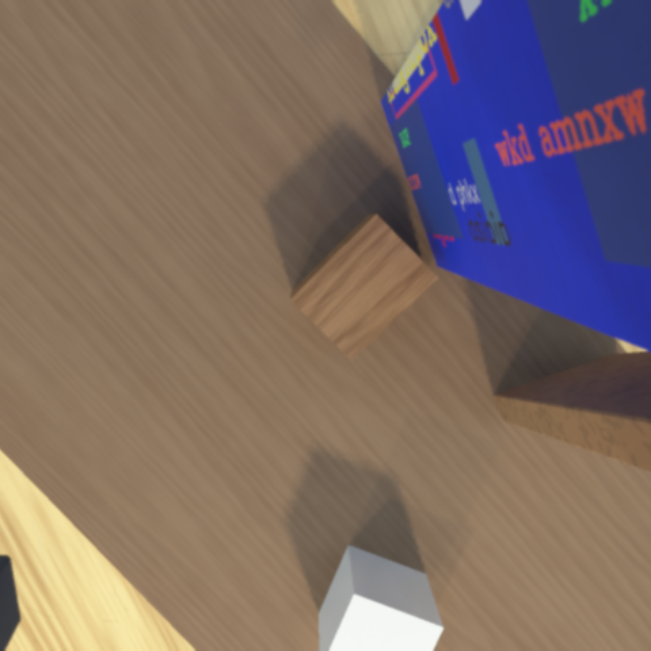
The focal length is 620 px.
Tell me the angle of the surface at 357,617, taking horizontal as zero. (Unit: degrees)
0
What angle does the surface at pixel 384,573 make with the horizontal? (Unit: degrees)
90
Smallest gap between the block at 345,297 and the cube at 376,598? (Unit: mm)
78
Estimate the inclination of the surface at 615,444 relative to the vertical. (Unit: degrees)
0
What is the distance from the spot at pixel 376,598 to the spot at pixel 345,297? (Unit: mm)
103
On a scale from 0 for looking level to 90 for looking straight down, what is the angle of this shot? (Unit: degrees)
80
